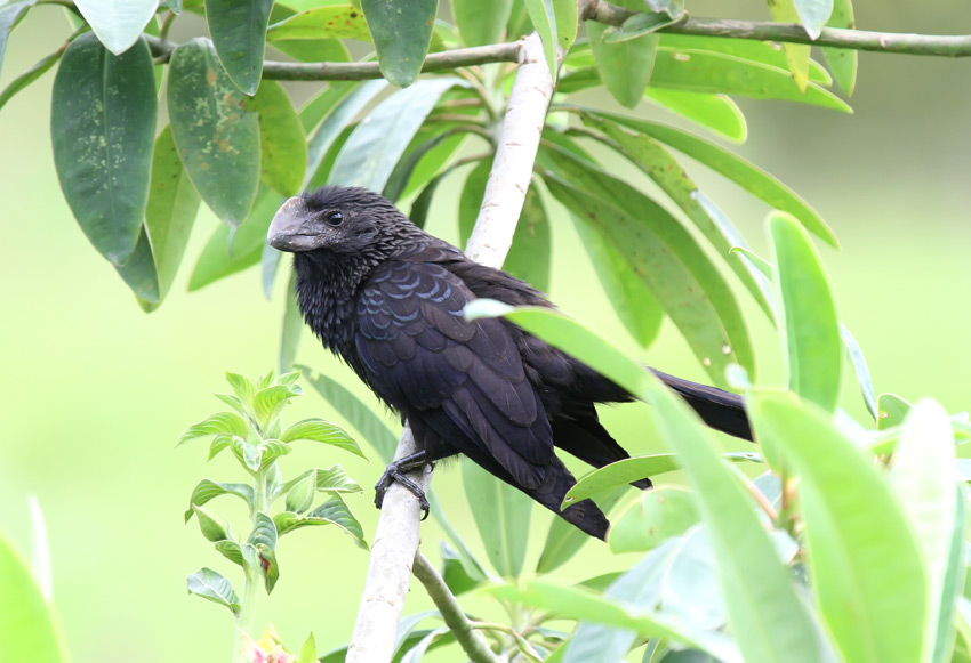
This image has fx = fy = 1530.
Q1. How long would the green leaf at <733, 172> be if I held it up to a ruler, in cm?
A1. 15.8 cm.

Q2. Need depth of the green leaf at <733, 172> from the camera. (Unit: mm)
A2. 887 mm.

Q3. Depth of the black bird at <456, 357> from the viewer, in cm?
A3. 82.0 cm.

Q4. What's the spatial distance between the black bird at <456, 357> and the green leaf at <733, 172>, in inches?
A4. 8.0 in.

